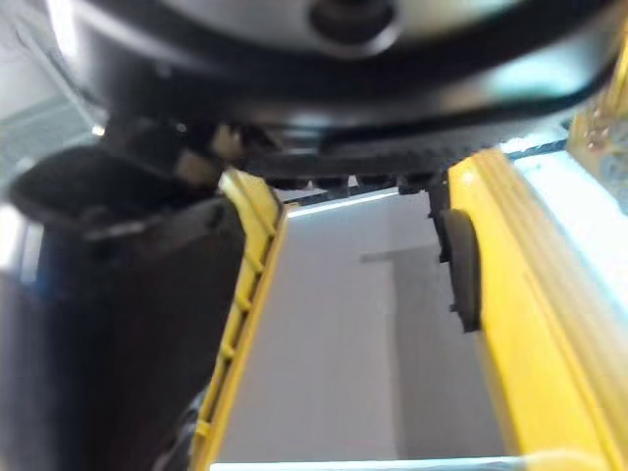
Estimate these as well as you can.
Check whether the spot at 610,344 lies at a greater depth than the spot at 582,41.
yes

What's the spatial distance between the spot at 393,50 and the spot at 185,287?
around 54mm

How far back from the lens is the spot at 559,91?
around 49mm

